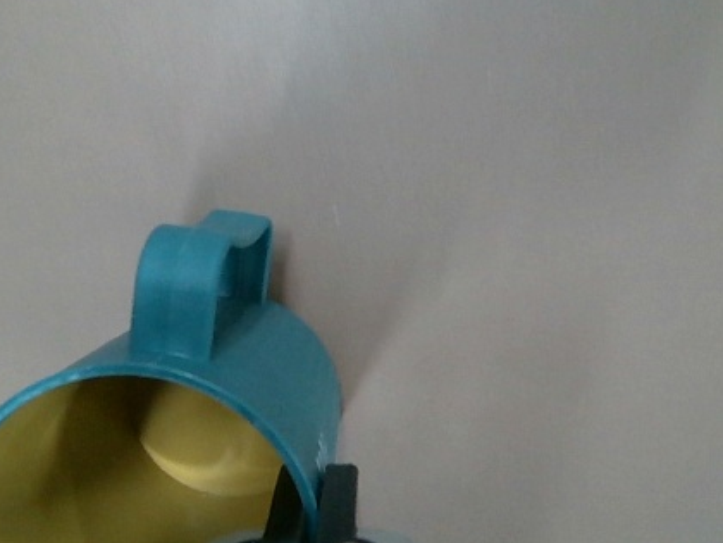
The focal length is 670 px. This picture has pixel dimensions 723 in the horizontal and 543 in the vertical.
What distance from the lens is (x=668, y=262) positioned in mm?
228

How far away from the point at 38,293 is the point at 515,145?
171mm

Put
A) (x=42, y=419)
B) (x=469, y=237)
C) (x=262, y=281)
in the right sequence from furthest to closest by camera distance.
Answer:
(x=469, y=237), (x=262, y=281), (x=42, y=419)

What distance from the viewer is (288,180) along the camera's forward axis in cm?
22.4

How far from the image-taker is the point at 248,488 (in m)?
0.205

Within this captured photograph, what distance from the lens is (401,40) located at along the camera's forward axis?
0.217 m

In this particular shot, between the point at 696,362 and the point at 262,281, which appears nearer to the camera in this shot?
the point at 262,281

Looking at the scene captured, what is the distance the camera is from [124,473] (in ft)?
0.622

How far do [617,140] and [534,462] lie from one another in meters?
0.116

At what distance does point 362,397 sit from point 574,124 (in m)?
0.117

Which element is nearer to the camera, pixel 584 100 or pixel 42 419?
pixel 42 419

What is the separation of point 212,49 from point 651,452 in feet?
0.680

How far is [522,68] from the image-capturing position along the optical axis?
21.8 centimetres

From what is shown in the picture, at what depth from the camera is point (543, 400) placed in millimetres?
236

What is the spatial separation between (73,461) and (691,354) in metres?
0.201

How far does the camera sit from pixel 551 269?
0.228 metres

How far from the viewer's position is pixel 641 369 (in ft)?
0.769

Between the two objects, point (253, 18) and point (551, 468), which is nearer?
point (253, 18)

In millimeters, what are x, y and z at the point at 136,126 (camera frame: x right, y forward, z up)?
(-75, 221, 48)

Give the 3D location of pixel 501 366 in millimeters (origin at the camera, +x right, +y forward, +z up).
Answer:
(49, 234, -33)

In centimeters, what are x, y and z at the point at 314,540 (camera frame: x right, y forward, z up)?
(-1.0, 13.9, -5.6)

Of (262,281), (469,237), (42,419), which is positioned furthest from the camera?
(469,237)

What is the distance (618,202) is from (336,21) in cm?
11.2
